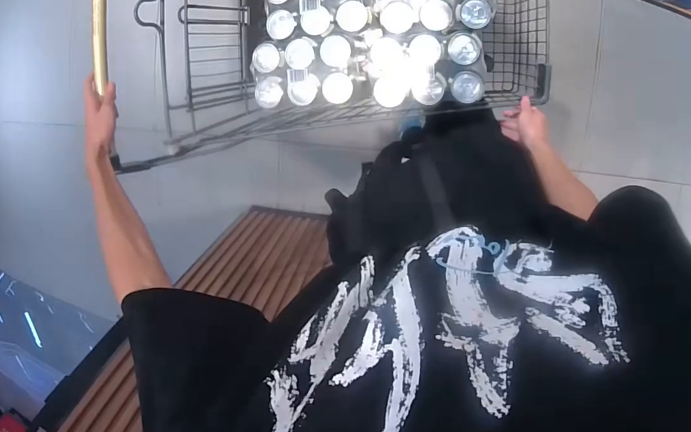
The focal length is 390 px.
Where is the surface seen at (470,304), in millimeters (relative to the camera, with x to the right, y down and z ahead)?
(103, 77, 314)

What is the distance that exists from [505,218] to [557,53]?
42.20 inches

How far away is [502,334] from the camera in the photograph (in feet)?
0.910

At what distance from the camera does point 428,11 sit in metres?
0.568

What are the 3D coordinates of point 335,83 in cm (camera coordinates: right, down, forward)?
(-2.0, -22.6, 64.5)

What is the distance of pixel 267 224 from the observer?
1349 millimetres

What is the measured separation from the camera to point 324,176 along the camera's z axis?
1416mm

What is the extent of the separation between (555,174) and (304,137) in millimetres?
944

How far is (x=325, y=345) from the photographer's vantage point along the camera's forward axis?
0.328m

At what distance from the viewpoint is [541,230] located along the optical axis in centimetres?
39.8

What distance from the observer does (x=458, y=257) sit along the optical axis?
0.362m

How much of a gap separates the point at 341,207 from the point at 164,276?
0.286 m

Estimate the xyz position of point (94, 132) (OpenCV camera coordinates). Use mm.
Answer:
(-372, -108, 479)

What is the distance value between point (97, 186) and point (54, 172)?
4.985 feet

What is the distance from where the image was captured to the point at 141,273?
412 mm

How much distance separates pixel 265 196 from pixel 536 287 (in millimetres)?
1281

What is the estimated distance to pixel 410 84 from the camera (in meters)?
0.617

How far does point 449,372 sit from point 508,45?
82.3 cm
